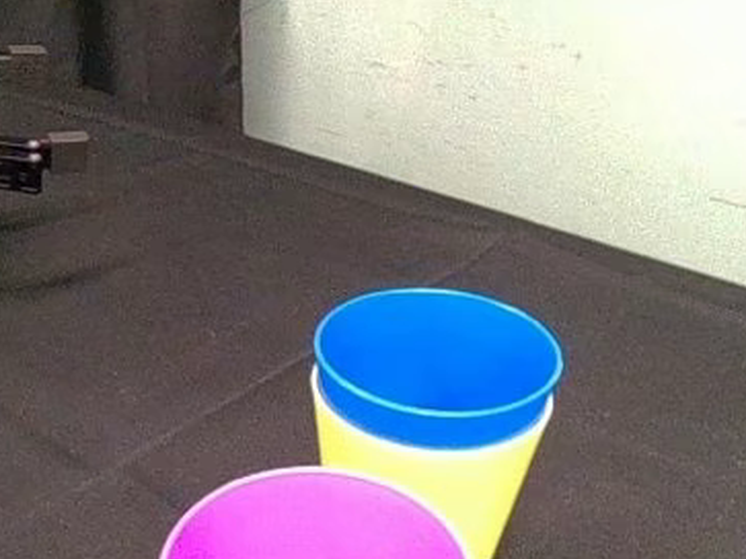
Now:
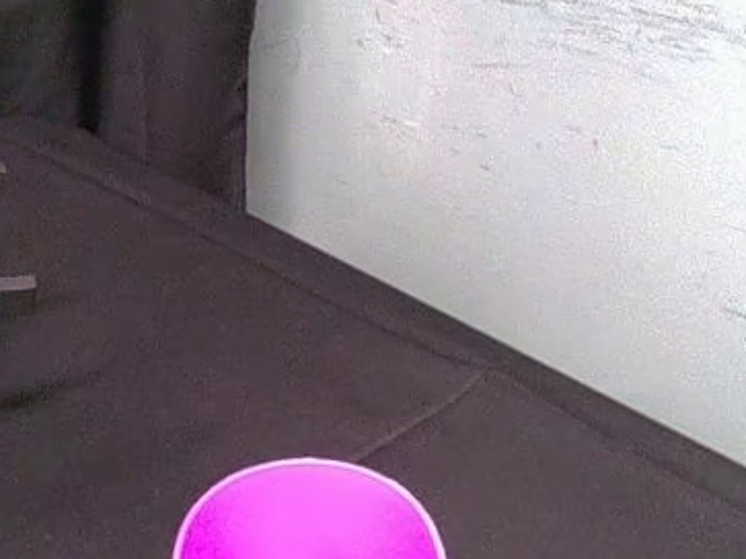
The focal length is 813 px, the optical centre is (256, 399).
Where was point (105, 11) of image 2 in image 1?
out of view
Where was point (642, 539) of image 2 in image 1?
[672, 345]
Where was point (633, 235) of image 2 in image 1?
[622, 141]
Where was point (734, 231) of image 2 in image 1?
[718, 121]
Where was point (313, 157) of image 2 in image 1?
[303, 112]
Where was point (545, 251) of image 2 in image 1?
[537, 170]
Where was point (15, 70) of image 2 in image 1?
[14, 34]
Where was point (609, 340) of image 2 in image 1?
hidden
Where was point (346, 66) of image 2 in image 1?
[330, 18]
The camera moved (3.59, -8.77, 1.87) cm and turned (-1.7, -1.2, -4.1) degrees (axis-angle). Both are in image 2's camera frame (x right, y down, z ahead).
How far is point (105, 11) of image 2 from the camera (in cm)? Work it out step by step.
Same point in image 1: out of view, so can't triangulate
Depth by eye: about 80.2 cm
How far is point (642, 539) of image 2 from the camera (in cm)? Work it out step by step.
Same point in image 1: (672, 345)
Lens distortion: small
Without the rotation = (672, 345) rotated by (1.7, 1.2, 4.1) degrees = (698, 351)
Disparity in y = 351 - 539 = -188 px
Pixels from centre = 351 - 399 = -48 px
Depth = (focal length * move down - pixels from centre * move ahead) / disparity = (813 * (-8.77) - (-48) * 1.87) / (-188) = (-7130.01 - (-89.76)) / (-188) = -7040.25 / (-188) = 37.4 cm
